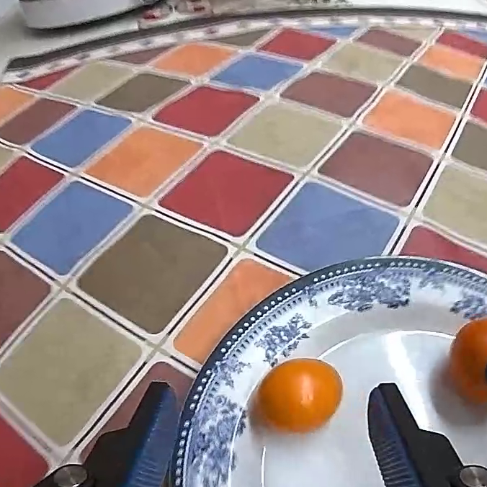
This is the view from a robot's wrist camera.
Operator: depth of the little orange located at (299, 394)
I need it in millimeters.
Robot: I'd say 177 mm.
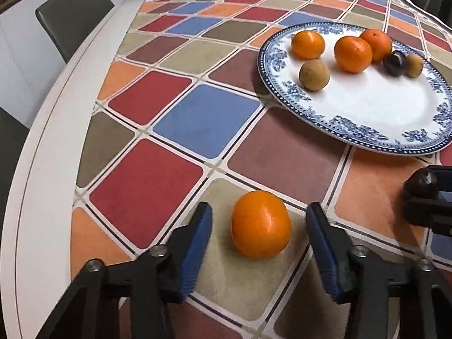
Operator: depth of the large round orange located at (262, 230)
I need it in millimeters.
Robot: I'd say 101 mm.
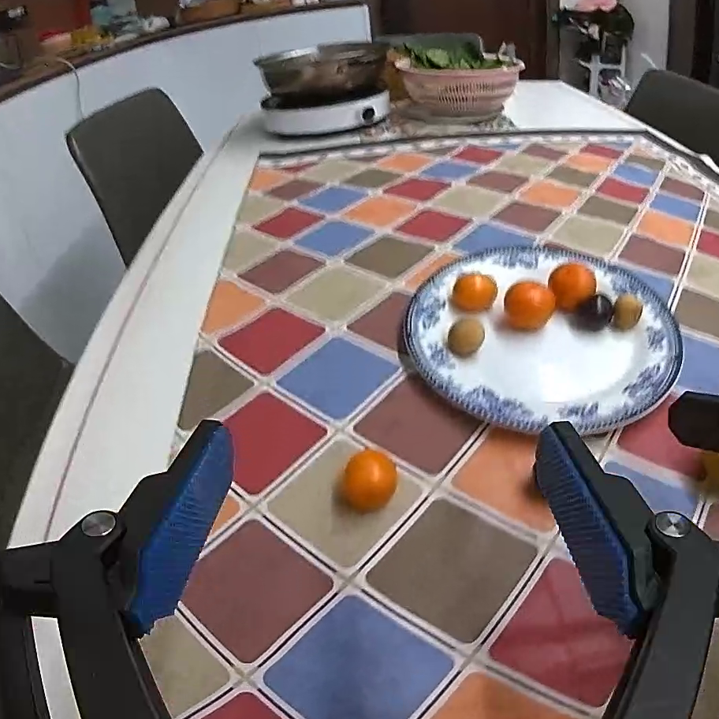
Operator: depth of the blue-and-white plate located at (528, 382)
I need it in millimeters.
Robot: I'd say 322 mm.
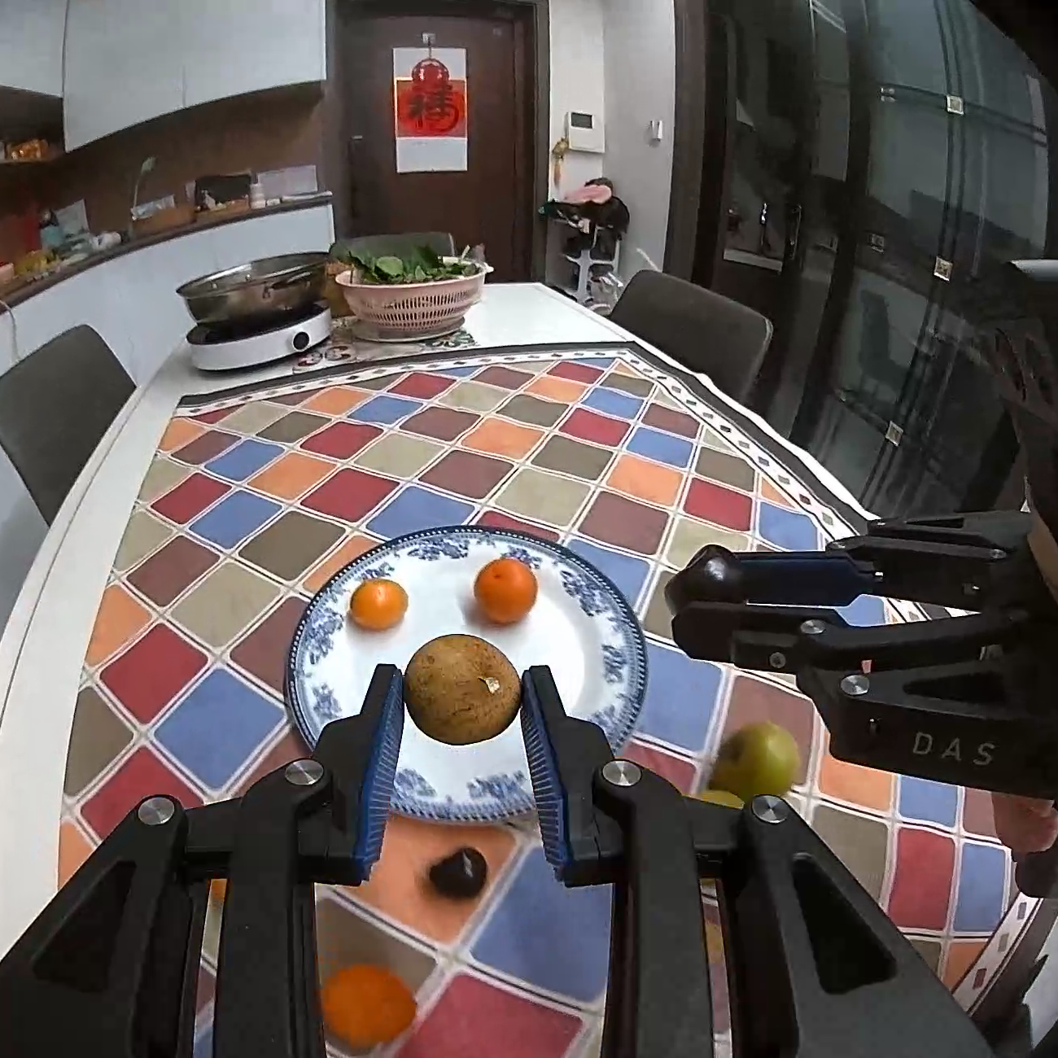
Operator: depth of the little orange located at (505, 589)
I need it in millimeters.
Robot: I'd say 309 mm.
